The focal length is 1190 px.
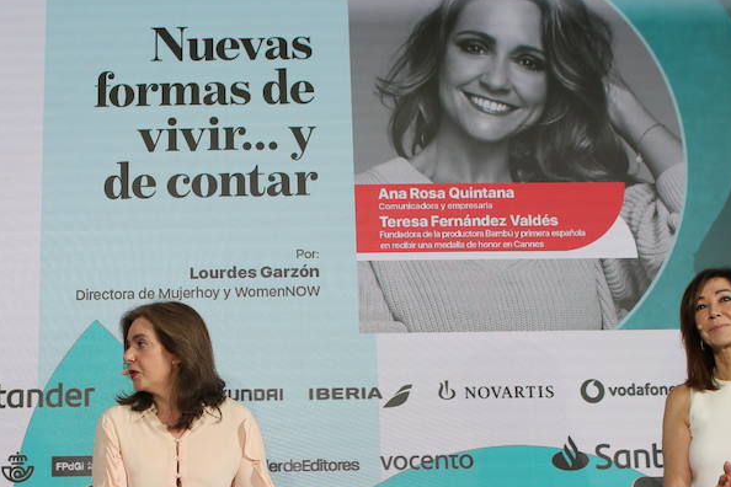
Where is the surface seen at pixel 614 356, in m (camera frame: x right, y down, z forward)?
(0.85, 0.39, 4.11)

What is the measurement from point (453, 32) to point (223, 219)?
1083mm

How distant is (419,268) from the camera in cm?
412

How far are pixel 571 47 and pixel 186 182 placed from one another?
148cm

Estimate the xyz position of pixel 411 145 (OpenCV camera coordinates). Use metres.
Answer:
(0.16, -0.34, 4.26)

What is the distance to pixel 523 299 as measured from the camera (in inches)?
162

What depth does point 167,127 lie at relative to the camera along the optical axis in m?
4.25

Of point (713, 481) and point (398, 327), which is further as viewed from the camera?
point (398, 327)

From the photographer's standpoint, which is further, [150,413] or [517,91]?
[517,91]

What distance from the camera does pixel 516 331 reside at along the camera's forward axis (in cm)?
409

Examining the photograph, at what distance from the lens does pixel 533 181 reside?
4.25 meters

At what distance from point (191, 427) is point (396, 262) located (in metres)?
1.24

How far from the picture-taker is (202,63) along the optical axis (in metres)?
4.35

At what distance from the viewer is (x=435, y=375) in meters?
4.03

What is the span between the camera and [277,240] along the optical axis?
415cm

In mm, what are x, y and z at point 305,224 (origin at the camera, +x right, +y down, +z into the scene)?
(-211, -65, 4164)

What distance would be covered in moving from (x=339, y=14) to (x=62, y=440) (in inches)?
72.1

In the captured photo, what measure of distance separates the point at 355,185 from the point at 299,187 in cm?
19

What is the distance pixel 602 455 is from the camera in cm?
402

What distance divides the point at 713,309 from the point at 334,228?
140 cm
